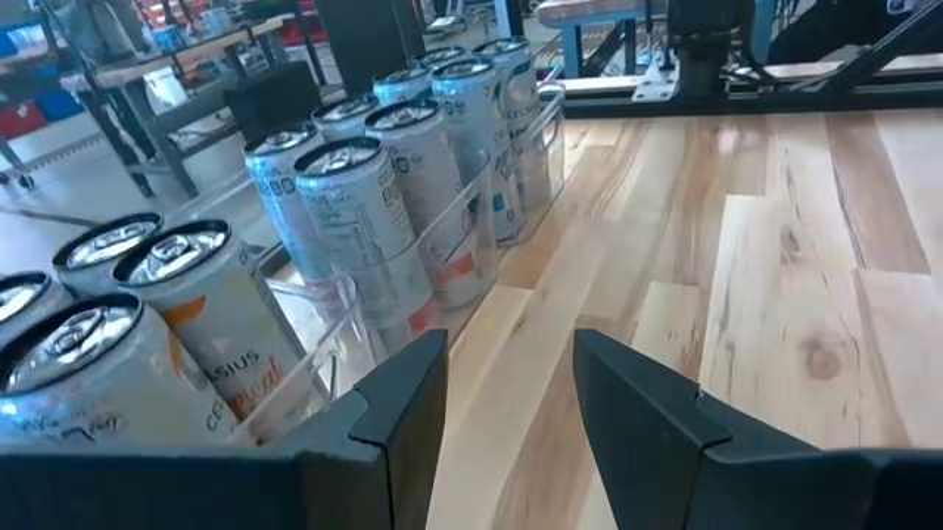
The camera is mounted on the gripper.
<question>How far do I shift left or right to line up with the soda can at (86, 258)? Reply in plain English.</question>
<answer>Measured sideways from the fingers, the position of the soda can at (86, 258) is 20.3 cm left.</answer>
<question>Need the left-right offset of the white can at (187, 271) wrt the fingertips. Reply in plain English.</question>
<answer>Relative to the jaws, the side-to-side position of the white can at (187, 271) is 13.8 cm left.</answer>
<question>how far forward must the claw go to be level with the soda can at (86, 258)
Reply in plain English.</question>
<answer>The soda can at (86, 258) lies ahead of the gripper tips, along the gripper axis, by 12.4 cm.</answer>
